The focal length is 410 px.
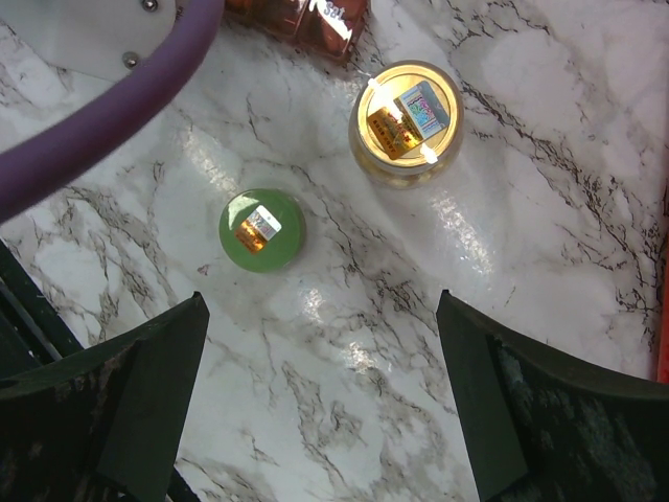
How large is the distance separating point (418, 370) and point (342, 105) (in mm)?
169

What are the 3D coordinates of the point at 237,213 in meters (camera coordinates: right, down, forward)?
(-0.058, -0.023, 0.240)

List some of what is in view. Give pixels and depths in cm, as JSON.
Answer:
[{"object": "small amber jar", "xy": [408, 122], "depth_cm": 14.6}, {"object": "green cap", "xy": [262, 230], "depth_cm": 23.9}]

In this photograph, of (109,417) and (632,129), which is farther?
(632,129)

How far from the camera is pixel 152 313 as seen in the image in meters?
0.274

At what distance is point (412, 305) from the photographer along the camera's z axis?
0.252 meters

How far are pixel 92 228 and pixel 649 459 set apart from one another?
30.2 centimetres

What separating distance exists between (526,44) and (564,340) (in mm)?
172

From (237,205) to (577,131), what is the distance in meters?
0.197

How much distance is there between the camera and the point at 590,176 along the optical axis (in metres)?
0.230

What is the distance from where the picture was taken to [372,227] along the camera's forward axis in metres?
0.249

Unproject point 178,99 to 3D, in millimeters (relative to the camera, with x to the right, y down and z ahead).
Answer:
(-99, -95, 253)

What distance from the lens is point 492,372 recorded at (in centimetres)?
9.7

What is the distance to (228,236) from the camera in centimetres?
24.2

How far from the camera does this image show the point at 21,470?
0.209 ft

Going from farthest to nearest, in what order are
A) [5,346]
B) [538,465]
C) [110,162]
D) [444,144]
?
[5,346], [110,162], [444,144], [538,465]

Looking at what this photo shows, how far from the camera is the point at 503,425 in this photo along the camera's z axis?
0.299ft
